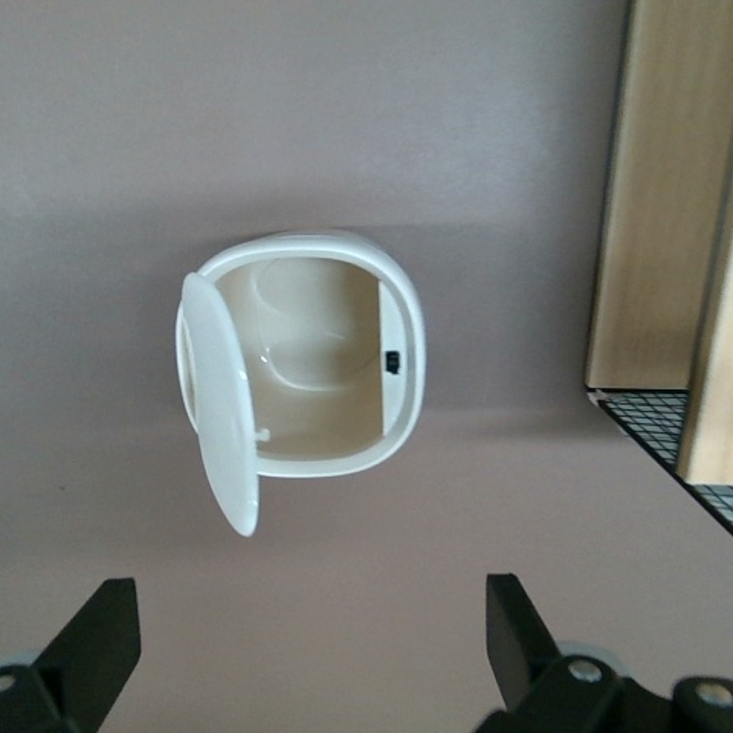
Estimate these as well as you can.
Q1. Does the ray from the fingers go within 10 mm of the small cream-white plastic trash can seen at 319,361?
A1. nope

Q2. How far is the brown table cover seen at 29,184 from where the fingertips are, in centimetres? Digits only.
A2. 39.2

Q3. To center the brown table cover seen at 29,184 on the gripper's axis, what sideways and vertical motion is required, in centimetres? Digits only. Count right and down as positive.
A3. (-22.5, -15.0)

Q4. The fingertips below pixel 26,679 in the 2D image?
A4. nope

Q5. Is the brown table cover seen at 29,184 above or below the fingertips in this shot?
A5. above

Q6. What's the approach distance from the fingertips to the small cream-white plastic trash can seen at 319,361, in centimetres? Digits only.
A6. 29.6

